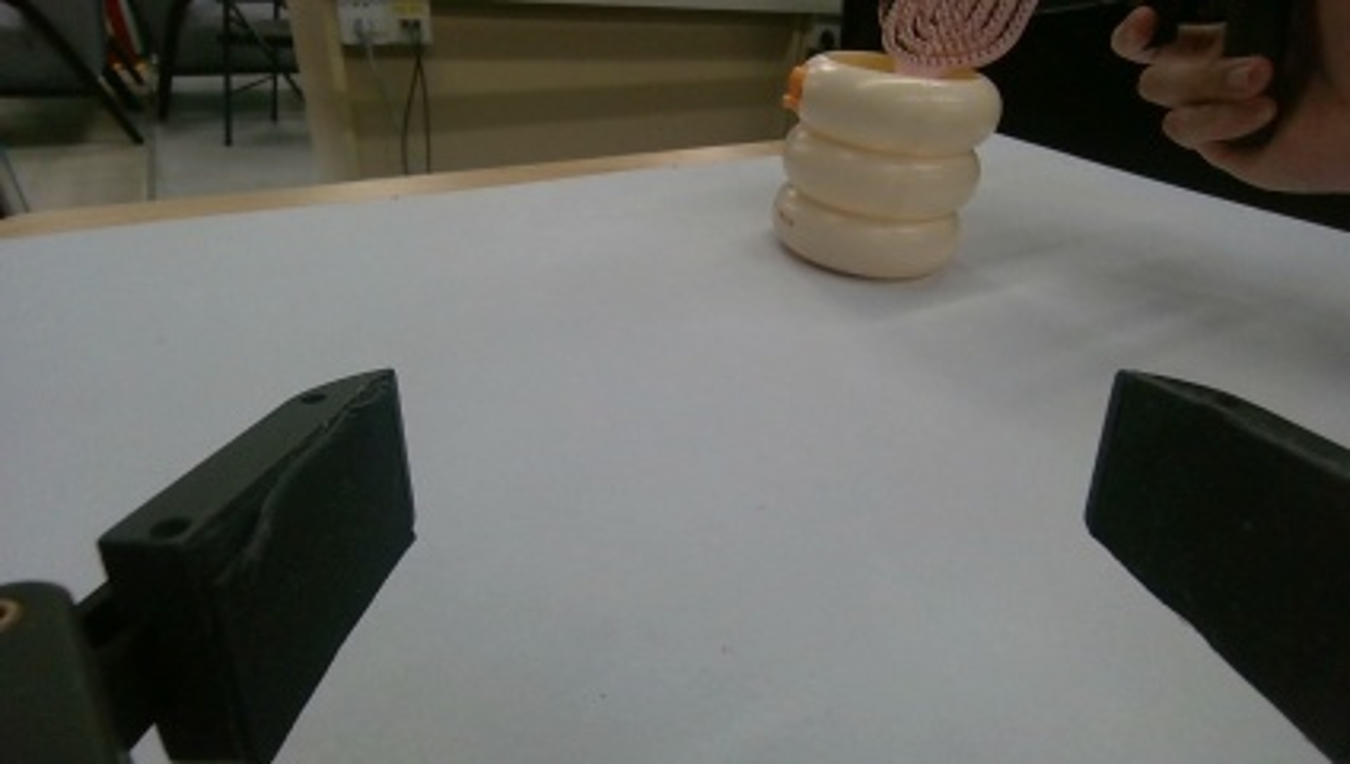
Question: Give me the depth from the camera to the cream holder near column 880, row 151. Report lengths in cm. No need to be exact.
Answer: 33

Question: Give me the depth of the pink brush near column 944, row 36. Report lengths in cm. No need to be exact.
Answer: 32

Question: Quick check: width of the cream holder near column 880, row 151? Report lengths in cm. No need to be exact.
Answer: 10

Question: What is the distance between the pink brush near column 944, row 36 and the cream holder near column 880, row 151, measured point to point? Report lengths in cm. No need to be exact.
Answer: 6

